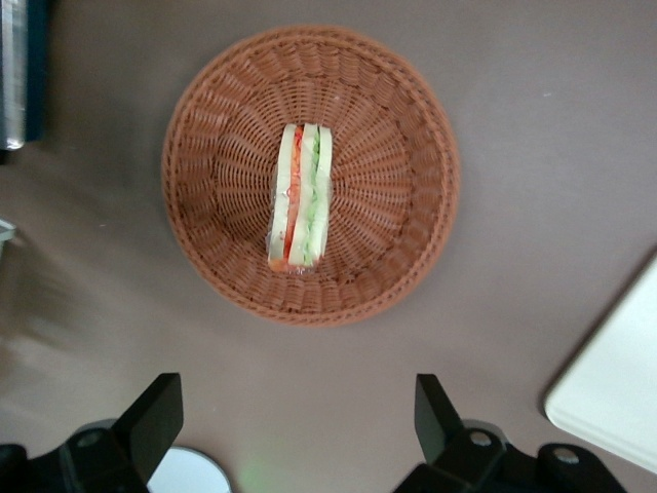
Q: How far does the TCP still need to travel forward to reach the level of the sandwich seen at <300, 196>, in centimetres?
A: 21.1 cm
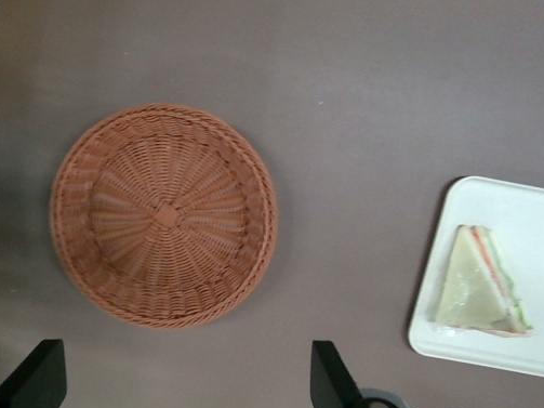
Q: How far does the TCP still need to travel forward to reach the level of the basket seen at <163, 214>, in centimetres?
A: 41.9 cm
